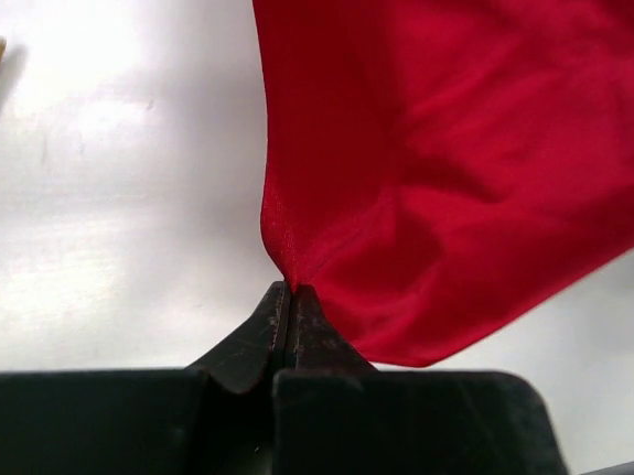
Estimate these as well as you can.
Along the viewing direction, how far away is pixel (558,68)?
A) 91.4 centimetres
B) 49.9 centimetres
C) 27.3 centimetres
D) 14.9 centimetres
C
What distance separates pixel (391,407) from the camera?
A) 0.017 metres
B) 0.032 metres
B
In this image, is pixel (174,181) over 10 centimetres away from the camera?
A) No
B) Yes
B
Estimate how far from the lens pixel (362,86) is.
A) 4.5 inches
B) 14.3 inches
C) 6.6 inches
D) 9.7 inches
D
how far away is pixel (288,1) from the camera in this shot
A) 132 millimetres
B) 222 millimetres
B
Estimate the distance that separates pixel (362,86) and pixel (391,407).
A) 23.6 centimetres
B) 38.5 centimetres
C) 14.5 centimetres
A
